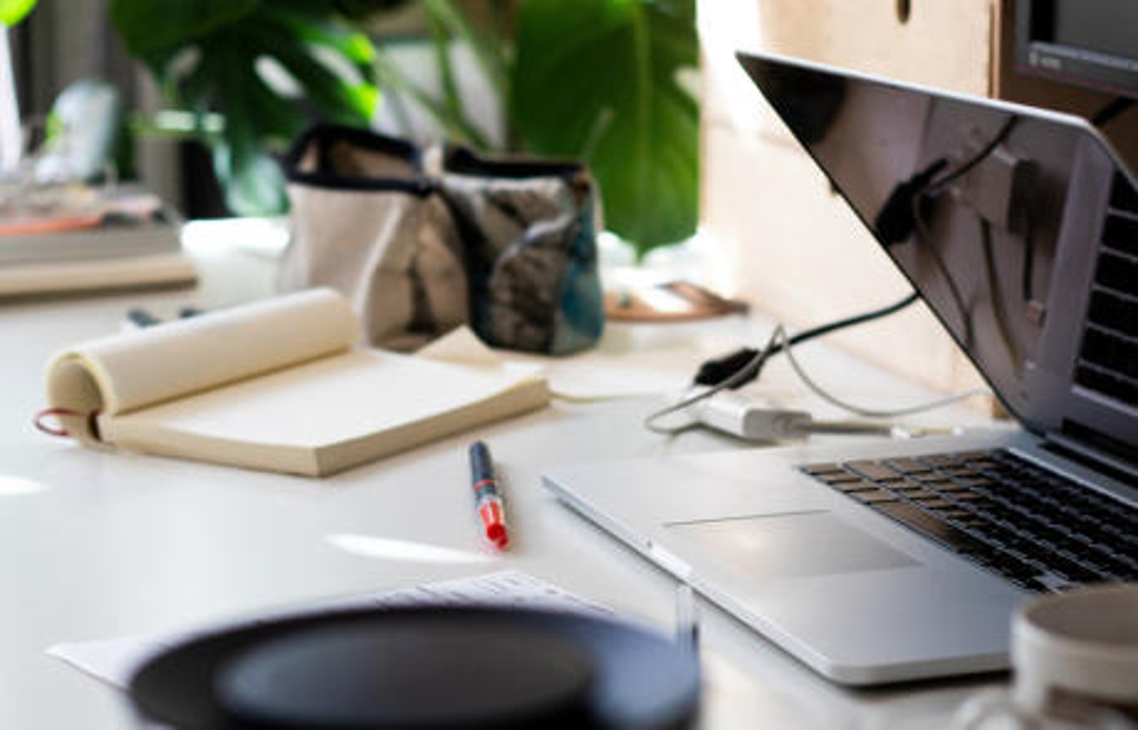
the curled paper page distance from lens:
152 centimeters
range the patterned pouch at (446,241) to the curled paper page at (194,355):
21 centimeters
shallower of the surface at (832,602) and the notepad:
the surface at (832,602)
the cable plug at (750,419) observed depth:
147 centimeters
